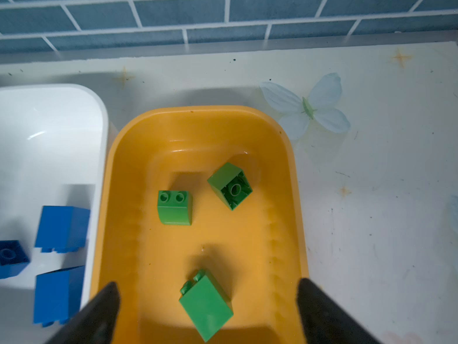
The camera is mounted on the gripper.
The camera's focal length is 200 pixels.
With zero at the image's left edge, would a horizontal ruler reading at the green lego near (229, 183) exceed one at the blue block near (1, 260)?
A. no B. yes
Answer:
B.
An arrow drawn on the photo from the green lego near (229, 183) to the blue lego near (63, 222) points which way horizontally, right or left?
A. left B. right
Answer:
A.
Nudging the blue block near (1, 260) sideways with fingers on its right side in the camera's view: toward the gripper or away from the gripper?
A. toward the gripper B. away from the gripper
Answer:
B.
